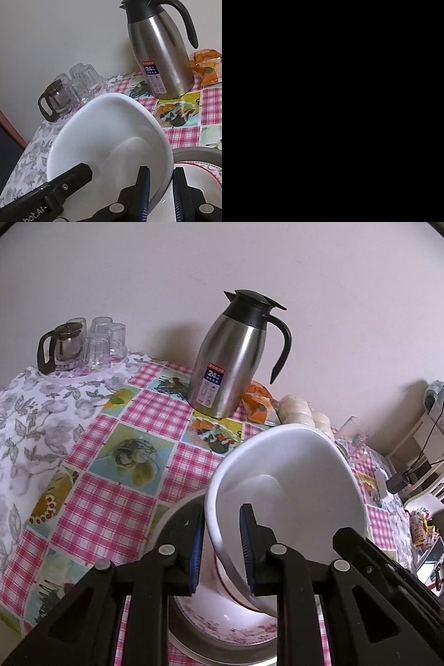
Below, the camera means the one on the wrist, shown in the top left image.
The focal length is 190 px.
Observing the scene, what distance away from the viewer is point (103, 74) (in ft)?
2.534

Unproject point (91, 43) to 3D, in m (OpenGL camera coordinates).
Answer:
(-0.087, 0.259, -0.704)

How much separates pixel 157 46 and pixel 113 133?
11.29 inches

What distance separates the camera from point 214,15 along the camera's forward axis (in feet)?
1.479

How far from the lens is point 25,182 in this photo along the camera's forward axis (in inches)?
20.75

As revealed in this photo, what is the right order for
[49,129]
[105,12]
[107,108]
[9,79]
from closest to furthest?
[107,108], [105,12], [49,129], [9,79]

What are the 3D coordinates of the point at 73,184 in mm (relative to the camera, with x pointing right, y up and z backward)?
(-34, -59, -148)

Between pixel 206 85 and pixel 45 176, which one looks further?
pixel 45 176

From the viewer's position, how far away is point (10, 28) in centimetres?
81.6

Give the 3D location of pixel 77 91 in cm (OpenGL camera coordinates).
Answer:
(-11.4, 6.8, -63.9)

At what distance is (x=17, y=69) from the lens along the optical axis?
992 mm

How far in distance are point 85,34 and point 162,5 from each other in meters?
0.310

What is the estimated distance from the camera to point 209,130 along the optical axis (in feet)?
1.085

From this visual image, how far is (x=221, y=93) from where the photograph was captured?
1.253 ft

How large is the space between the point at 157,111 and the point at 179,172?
36.0 centimetres

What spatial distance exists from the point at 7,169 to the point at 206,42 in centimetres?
157.0

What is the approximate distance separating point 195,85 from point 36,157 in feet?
1.777

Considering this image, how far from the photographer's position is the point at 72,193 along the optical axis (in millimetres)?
144

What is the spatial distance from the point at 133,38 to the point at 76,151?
327 mm

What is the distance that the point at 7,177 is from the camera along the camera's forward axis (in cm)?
131.1

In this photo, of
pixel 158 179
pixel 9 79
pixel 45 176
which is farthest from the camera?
pixel 9 79

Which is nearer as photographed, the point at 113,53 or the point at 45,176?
the point at 45,176

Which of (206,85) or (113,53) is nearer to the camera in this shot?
(206,85)
